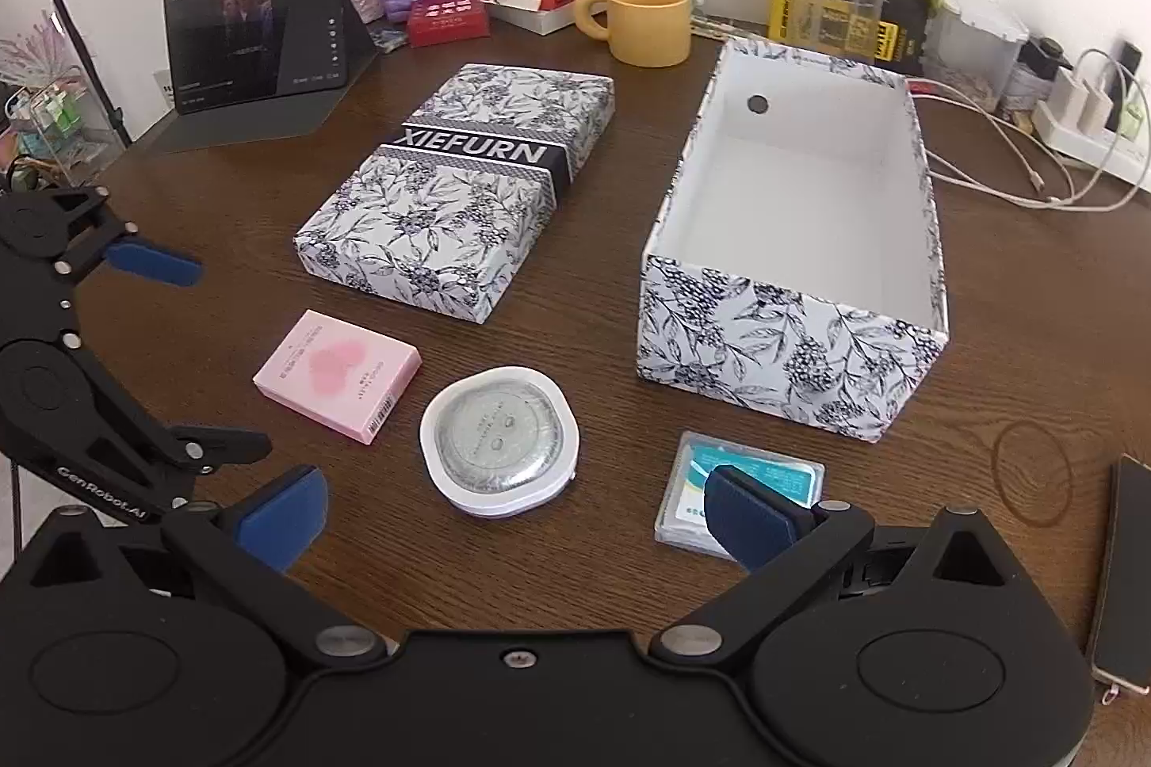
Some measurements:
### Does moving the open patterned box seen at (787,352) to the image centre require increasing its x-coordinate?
No

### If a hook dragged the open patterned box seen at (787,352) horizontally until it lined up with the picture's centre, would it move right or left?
Left

